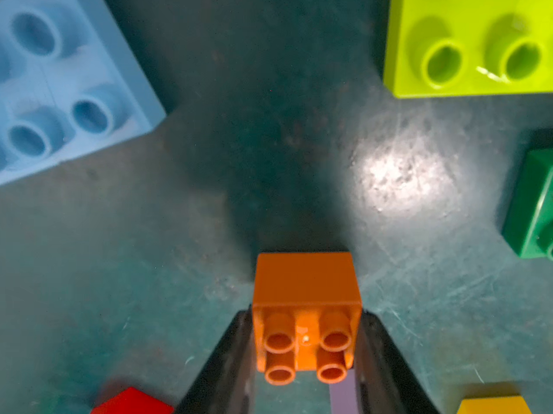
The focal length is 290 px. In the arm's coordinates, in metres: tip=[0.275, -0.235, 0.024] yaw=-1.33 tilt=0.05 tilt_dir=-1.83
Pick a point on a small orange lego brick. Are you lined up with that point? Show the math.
Small orange lego brick: pixel (306, 295)
Spot straight below the gripper: (308, 330)
Error right in the image ~ 0.000 m
Error up in the image ~ 0.020 m
Image right, in the arm's axes = (cos(yaw), sin(yaw)) = (cos(-1.33), sin(-1.33)) = (0.238, -0.971)
Image up, in the arm's axes = (-sin(yaw), cos(yaw)) = (0.971, 0.238)
Move = error right * image right + error up * image up = 0.000 * (0.238, -0.971) + 0.020 * (0.971, 0.238) = (0.019, 0.005) m
Goal = tip + move = (0.275, -0.235) + (0.019, 0.005) = (0.294, -0.230) m
Distance to move = sqrt(0.019**2 + 0.005**2) = 0.01965 m
Lined up (within 0.02 m)? 0.01965 < 0.02, so yes
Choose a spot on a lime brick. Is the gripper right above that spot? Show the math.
Lime brick: pixel (546, 5)
Spot straight below the gripper: (308, 330)
Error right in the image ~ 0.048 m
Error up in the image ~ 0.088 m
Image right, in the arm's axes = (cos(yaw), sin(yaw)) = (cos(-1.33), sin(-1.33)) = (0.238, -0.971)
Image up, in the arm's axes = (-sin(yaw), cos(yaw)) = (0.971, 0.238)
Move = error right * image right + error up * image up = 0.048 * (0.238, -0.971) + 0.088 * (0.971, 0.238) = (0.097, -0.026) m
Goal = tip + move = (0.275, -0.235) + (0.097, -0.026) = (0.372, -0.261) m
Distance to move = sqrt(0.097**2 + (-0.026)**2) = 0.100 m
Lined up (within 0.02 m)? 0.100 >= 0.02, so no
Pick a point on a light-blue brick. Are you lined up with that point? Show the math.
Light-blue brick: pixel (17, 88)
Spot straight below the gripper: (308, 330)
Error right in the image ~ -0.060 m
Error up in the image ~ 0.073 m
Image right, in the arm's axes = (cos(yaw), sin(yaw)) = (cos(-1.33), sin(-1.33)) = (0.238, -0.971)
Image up, in the arm's axes = (-sin(yaw), cos(yaw)) = (0.971, 0.238)
Move = error right * image right + error up * image up = -0.060 * (0.238, -0.971) + 0.073 * (0.971, 0.238) = (0.057, 0.076) m
Goal = tip + move = (0.275, -0.235) + (0.057, 0.076) = (0.332, -0.159) m
Distance to move = sqrt(0.057**2 + 0.076**2) = 0.095 m
Lined up (within 0.02 m)? 0.095 >= 0.02, so no
